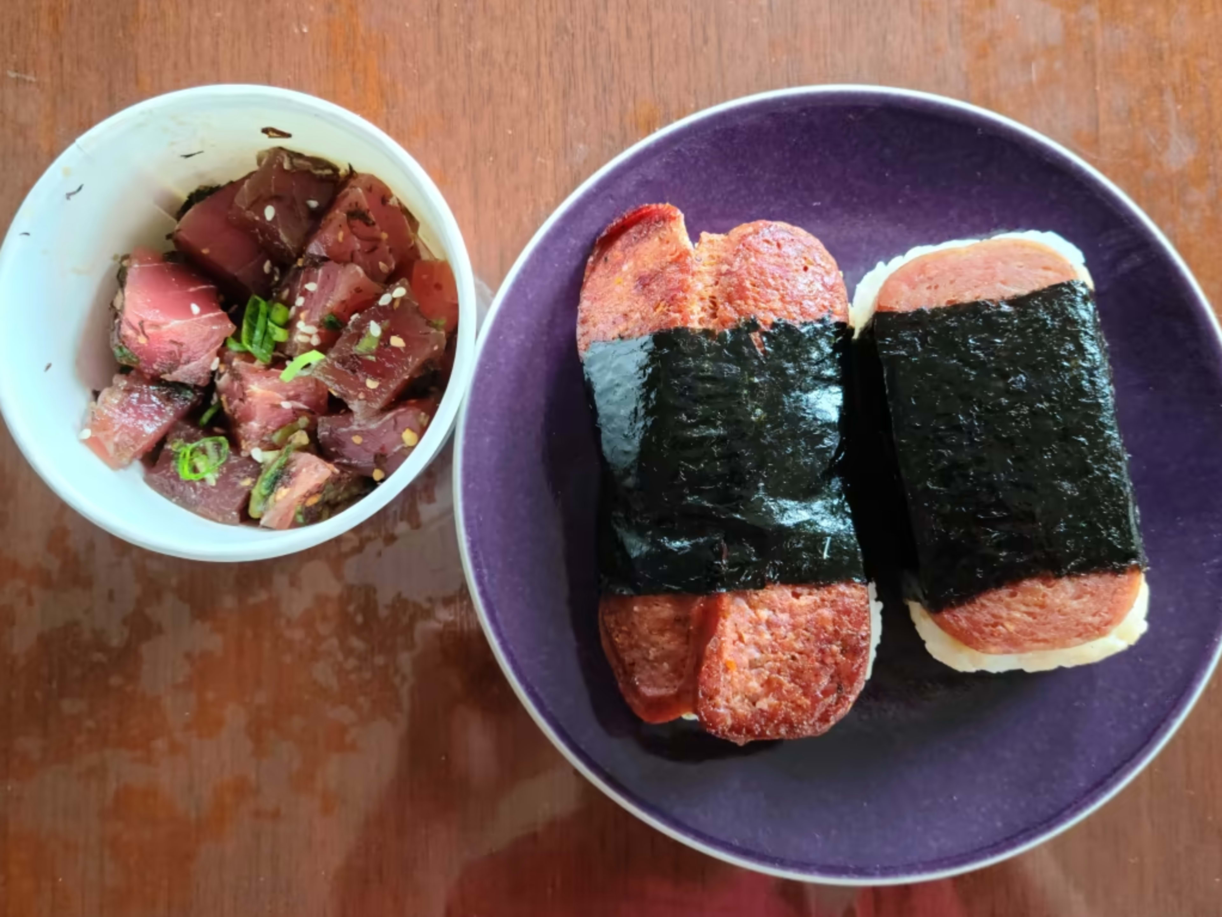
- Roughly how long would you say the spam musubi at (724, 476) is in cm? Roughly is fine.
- 11 cm
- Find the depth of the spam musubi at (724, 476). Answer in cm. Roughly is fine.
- 23 cm
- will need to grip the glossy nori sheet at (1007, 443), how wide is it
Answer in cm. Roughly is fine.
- 6 cm
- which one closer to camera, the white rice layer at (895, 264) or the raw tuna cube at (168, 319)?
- The raw tuna cube
